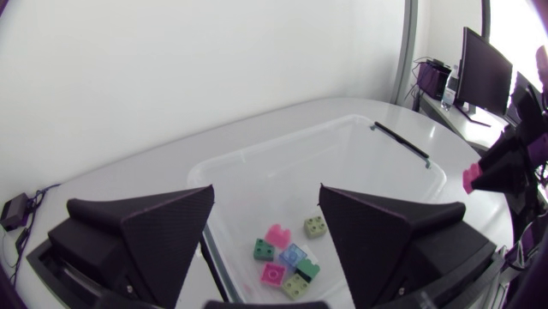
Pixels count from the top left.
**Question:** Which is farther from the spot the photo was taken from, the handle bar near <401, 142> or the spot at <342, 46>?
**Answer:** spot at <342, 46>

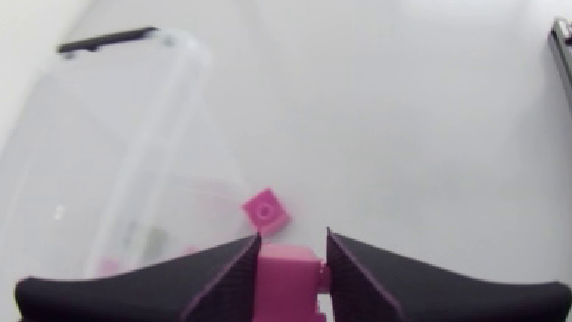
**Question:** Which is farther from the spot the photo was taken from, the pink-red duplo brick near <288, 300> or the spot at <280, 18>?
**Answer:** spot at <280, 18>

